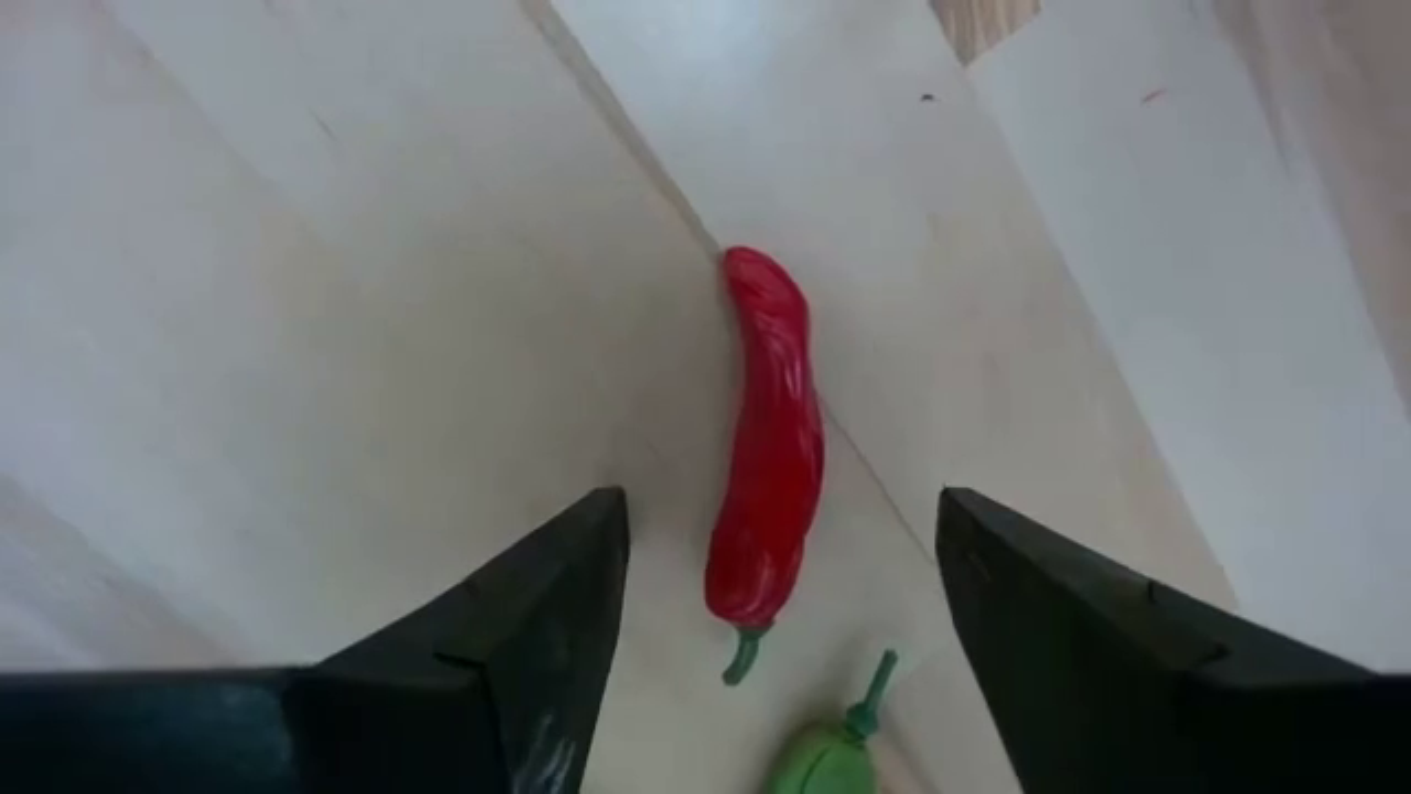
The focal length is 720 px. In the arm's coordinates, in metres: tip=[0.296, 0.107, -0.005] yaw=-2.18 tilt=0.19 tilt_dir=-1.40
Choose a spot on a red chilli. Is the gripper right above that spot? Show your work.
Red chilli: pixel (777, 462)
Where the gripper would land: (784, 522)
Offset right in the picture ≈ -0.003 m
Offset up in the picture ≈ 0.013 m
Picture right, in the arm's axes = (cos(yaw), sin(yaw)) = (cos(-2.18), sin(-2.18)) = (-0.572, -0.820)
Picture up, in the arm's axes = (-sin(yaw), cos(yaw)) = (0.820, -0.572)
Move = offset right × picture right + offset up × picture up = -0.003 × (-0.572, -0.820) + 0.013 × (0.820, -0.572) = (0.012, -0.005) m
Target = tip + move = (0.296, 0.107) + (0.012, -0.005) = (0.308, 0.102) m
Length of the move = √(0.012² + (-0.005)²) = 0.013 m
Lined up (within 0.02 m)? 0.013 < 0.02, so yes
